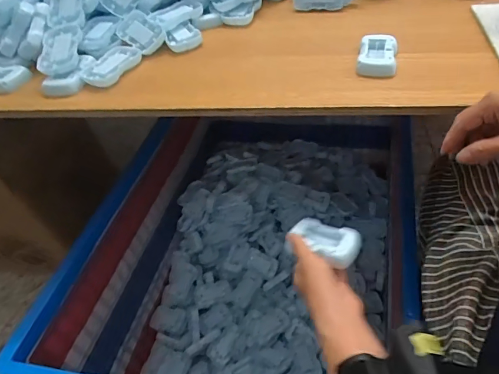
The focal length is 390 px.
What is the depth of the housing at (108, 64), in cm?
58.6
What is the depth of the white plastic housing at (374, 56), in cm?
54.8
